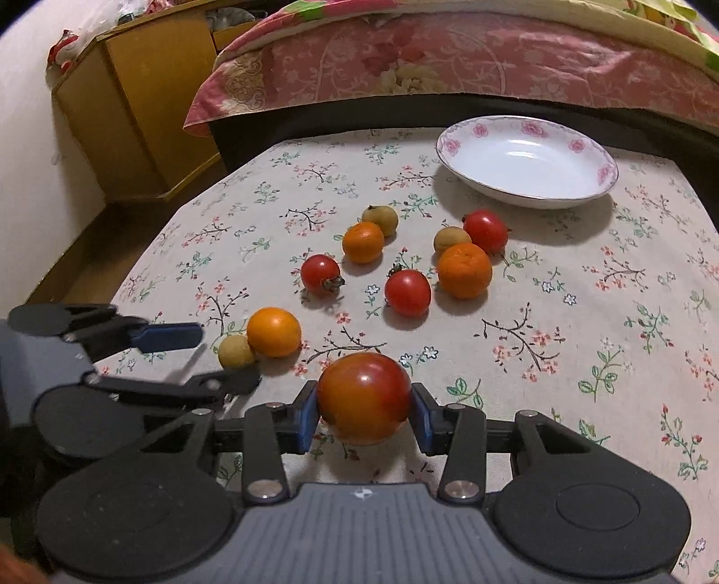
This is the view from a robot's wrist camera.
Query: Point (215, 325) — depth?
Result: 232 mm.
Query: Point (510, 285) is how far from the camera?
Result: 207 mm.
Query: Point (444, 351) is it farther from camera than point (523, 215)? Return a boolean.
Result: False
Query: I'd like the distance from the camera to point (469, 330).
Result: 193 mm.
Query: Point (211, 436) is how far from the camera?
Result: 79 mm.
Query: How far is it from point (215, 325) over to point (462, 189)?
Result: 239 mm.
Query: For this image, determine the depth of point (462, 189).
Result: 284 mm.
